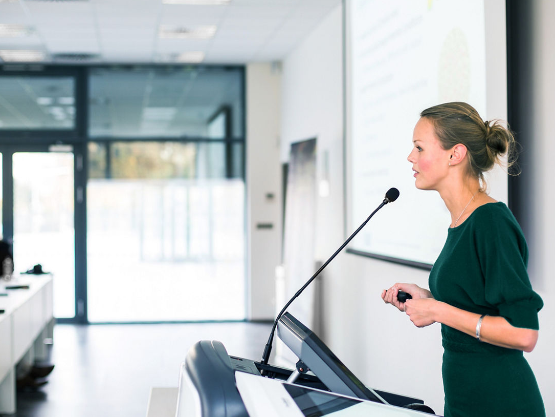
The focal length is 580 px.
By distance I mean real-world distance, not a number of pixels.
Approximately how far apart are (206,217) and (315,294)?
2893mm

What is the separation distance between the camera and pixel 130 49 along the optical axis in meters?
6.84

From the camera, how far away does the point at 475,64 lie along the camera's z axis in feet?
8.43

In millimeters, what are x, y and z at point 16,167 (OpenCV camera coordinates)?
(-3404, -538, 7602)

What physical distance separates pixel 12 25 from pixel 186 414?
19.3ft

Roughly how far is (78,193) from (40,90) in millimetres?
1413

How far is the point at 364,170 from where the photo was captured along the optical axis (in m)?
4.07

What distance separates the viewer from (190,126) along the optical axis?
307 inches

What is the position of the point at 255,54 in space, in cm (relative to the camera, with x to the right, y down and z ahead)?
(-27, -192, 715)

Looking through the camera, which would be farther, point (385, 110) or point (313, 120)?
point (313, 120)

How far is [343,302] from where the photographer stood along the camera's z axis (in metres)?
4.88

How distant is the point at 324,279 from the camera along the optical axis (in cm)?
548

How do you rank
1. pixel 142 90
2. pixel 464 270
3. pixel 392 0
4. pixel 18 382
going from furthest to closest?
pixel 142 90
pixel 18 382
pixel 392 0
pixel 464 270

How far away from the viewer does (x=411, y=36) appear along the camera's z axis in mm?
3266

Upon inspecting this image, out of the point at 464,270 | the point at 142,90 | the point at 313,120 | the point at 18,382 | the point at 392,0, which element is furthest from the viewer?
the point at 142,90

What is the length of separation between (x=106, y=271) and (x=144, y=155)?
5.31ft

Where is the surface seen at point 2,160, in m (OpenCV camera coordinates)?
(-3.56, -0.62, 7.56)

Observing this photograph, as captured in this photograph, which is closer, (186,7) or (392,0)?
(392,0)

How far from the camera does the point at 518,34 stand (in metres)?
2.27

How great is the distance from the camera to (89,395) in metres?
4.78

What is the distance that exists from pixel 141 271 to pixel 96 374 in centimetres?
249

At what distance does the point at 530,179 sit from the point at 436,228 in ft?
2.60

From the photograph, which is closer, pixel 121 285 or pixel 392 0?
pixel 392 0
